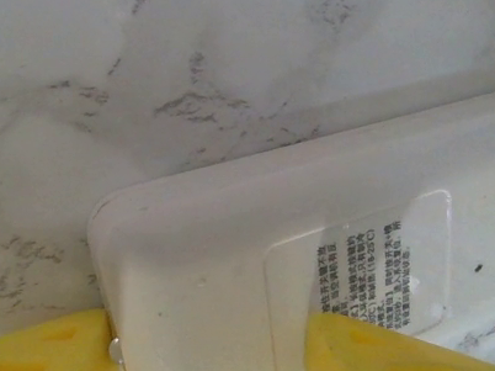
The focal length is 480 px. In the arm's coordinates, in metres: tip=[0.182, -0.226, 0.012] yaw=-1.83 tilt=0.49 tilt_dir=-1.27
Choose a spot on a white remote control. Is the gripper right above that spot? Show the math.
White remote control: at (237, 260)
Spot straight below the gripper: (213, 334)
Gap right in the image ~ -0.001 m
Gap up in the image ~ 0.020 m
Image right, in the arm's axes = (cos(yaw), sin(yaw)) = (cos(-1.83), sin(-1.83)) = (-0.256, -0.967)
Image up, in the arm's axes = (-sin(yaw), cos(yaw)) = (0.967, -0.256)
Move = gap right * image right + gap up * image up = -0.001 * (-0.256, -0.967) + 0.020 * (0.967, -0.256) = (0.020, -0.004) m
New position = tip + move = (0.182, -0.226) + (0.020, -0.004) = (0.202, -0.230) m
Distance to move = sqrt(0.020**2 + (-0.004)**2) = 0.02040 m
Lined up (within 0.02 m)? 0.02040 >= 0.02, so no
